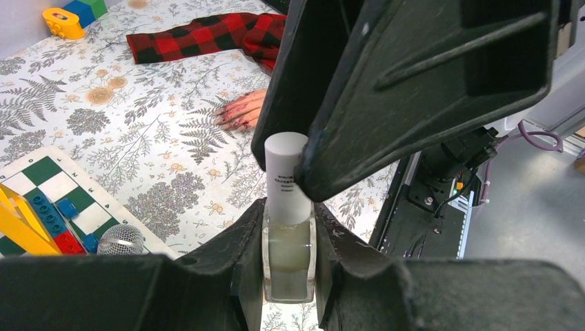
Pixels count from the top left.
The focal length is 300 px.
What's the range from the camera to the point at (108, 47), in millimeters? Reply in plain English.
The point at (108, 47) has a depth from the camera of 580 millimeters.
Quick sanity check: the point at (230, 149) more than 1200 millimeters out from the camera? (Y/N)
N
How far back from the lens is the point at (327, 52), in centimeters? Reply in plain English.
The range from the camera to the point at (327, 52) is 10.7 centimeters.
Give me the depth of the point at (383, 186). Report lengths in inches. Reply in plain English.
The estimated depth of the point at (383, 186) from the camera is 20.9 inches.
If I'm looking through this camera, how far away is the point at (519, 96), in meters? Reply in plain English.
Measured from the camera, the point at (519, 96) is 0.089 meters away.
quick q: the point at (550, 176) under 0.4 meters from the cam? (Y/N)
N
